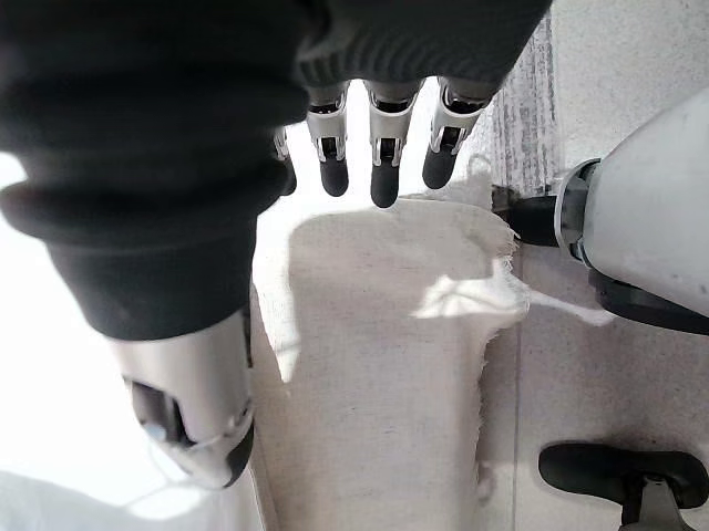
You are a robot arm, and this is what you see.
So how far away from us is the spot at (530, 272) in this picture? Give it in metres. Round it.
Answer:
0.56 metres.
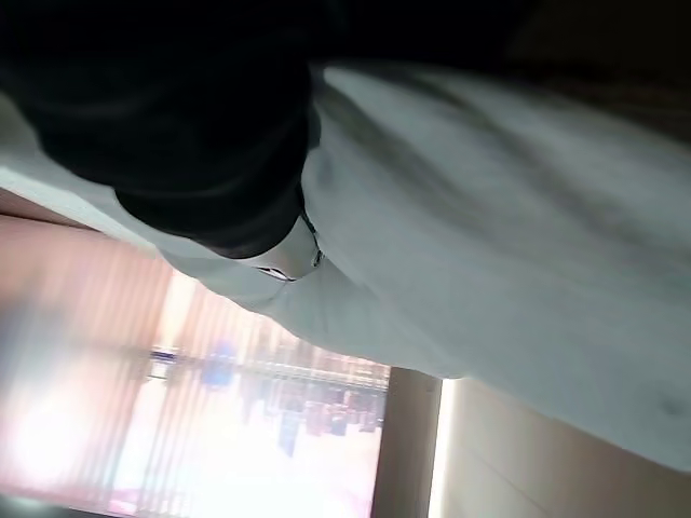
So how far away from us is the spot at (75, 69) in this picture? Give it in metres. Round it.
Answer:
0.11 metres.
